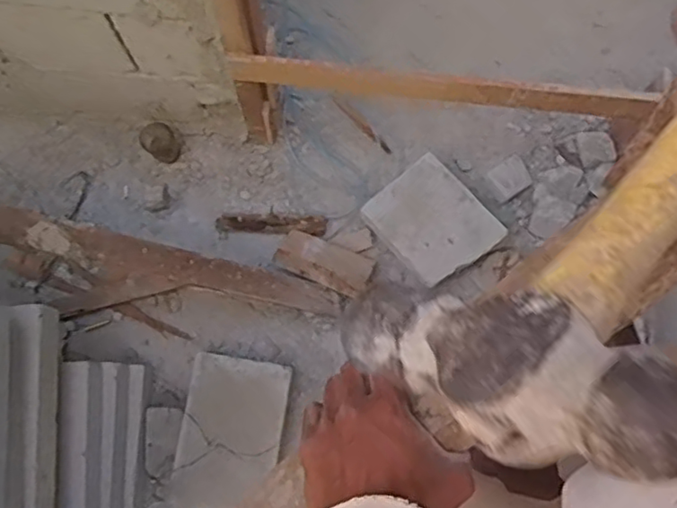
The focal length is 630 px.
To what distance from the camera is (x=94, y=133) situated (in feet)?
4.925

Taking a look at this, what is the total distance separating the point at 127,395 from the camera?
1.236m

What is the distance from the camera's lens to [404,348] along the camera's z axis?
0.538 feet

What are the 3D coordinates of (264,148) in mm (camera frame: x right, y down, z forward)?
(-169, -241, 1451)

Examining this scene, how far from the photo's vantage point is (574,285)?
0.154 metres

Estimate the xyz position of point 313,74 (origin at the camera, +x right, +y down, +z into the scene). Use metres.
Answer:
(-0.044, -0.317, 1.122)

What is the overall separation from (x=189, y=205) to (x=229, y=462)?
57.6 cm

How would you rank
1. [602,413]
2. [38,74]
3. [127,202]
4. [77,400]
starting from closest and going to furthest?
1. [602,413]
2. [77,400]
3. [38,74]
4. [127,202]

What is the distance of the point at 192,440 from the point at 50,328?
0.361 meters

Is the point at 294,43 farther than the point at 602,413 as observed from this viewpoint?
Yes

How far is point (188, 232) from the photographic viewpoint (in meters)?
1.428

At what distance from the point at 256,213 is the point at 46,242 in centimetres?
51.1

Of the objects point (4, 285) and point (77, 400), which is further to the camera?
point (4, 285)

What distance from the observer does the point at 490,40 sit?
1594 millimetres

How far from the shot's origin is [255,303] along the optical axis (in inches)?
54.02

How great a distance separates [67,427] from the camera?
3.560ft

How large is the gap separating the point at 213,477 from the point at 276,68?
77.3 centimetres

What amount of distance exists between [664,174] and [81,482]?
1.141 m

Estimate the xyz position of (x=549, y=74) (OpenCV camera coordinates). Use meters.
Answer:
(0.501, -0.428, 1.526)

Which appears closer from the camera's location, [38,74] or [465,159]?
[38,74]

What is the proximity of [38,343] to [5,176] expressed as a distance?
2.037ft

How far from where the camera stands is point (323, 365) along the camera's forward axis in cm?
135.7

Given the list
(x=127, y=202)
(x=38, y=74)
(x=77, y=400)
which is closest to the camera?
(x=77, y=400)
